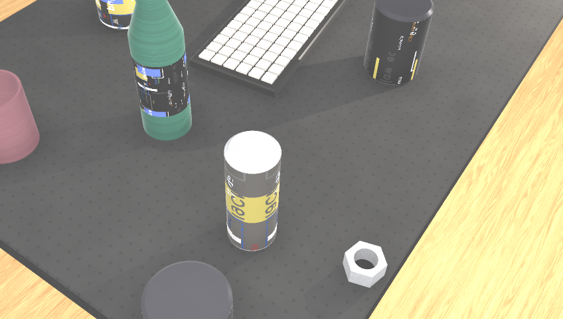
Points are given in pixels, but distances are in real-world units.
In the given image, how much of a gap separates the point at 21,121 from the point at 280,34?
0.367 meters

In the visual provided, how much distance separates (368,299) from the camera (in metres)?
0.629

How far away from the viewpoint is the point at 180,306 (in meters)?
0.577

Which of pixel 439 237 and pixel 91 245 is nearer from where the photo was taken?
pixel 91 245

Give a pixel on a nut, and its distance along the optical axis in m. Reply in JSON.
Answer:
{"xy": [367, 254], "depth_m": 0.652}

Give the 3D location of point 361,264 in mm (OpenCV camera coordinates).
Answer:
(84, 110, 655)

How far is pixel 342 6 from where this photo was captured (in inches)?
37.24

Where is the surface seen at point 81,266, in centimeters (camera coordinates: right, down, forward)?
(-20.4, 10.9, 64.1)

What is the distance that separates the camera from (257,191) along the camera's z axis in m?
0.582

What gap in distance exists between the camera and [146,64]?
674mm

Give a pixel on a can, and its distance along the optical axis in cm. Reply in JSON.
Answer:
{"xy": [251, 189], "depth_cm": 57.9}

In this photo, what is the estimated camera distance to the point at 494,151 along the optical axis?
1.649 m

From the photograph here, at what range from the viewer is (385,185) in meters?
0.728

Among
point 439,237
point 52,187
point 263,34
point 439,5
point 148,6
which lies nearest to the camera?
point 148,6

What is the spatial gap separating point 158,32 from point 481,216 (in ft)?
3.548

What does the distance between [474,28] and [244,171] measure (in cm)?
53.4

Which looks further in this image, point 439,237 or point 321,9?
point 439,237

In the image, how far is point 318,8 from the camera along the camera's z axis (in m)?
0.925

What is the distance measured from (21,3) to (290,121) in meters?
1.530
